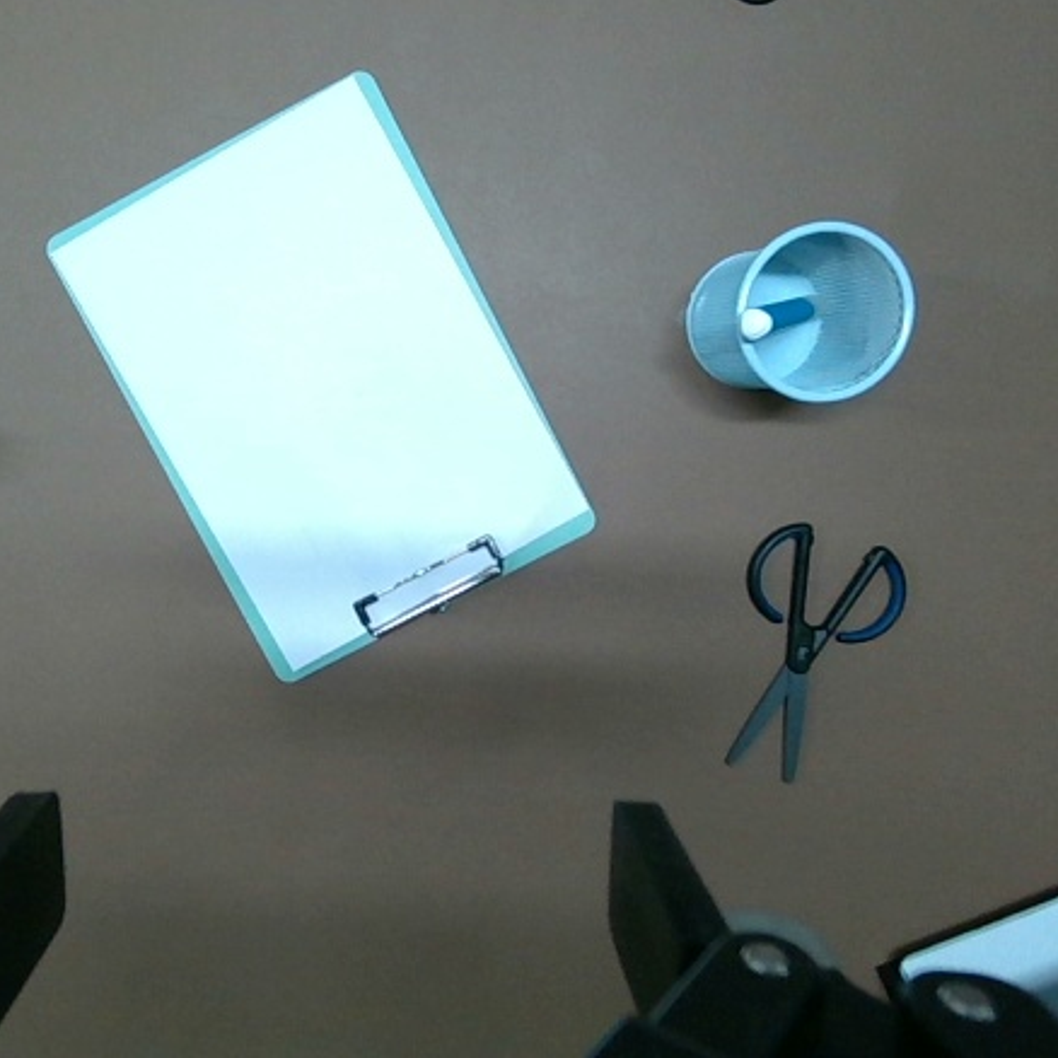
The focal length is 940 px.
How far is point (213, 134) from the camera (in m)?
0.559
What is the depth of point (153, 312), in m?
0.569
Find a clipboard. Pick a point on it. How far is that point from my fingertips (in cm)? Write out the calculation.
Where the fingertips would meet: at (345, 822), depth ~ 16.4 cm
Clipboard: at (317, 375), depth ~ 57.0 cm
Forward = object depth - fingertip depth = 57.0 - 16.4 = 40.6 cm
Right of the fingertips ~ -4.3 cm
Down from the fingertips ~ -12.5 cm
Straight-line distance = sqrt(forward**2 + right**2 + down**2) = sqrt(40.6**2 + (-4.3)**2 + (-12.5)**2) = 42.7 cm
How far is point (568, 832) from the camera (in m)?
0.595
